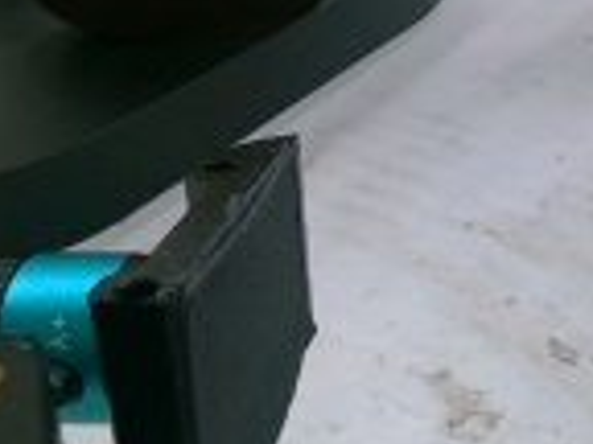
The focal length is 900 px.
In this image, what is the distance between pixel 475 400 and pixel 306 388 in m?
0.039

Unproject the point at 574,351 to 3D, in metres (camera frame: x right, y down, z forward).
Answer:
(0.069, 0.033, 0.216)

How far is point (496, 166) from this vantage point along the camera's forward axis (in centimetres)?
27.5

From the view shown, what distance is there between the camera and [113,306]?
78 millimetres

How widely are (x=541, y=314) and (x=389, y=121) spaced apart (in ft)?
0.315

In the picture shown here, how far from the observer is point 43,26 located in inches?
13.70

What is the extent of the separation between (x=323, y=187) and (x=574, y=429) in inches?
4.23

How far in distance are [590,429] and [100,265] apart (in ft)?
0.466

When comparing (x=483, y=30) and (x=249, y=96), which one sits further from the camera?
(x=483, y=30)

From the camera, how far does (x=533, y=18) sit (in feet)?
1.145

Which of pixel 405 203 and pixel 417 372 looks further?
pixel 405 203

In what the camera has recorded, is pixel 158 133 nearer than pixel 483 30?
Yes

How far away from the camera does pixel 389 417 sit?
0.205 m

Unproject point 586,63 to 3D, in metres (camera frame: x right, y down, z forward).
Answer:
(0.108, -0.060, 0.321)

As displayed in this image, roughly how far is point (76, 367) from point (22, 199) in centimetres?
15.8

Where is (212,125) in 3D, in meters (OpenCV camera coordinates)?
(-0.023, -0.029, 0.273)

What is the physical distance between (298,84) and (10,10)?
124mm

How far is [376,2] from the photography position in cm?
31.7

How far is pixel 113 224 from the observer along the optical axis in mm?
260

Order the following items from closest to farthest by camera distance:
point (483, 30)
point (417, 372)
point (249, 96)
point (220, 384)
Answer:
point (220, 384), point (417, 372), point (249, 96), point (483, 30)

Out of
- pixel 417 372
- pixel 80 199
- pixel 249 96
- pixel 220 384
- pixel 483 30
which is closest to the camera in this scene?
pixel 220 384

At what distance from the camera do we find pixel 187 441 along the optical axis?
0.080 m

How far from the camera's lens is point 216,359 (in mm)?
83
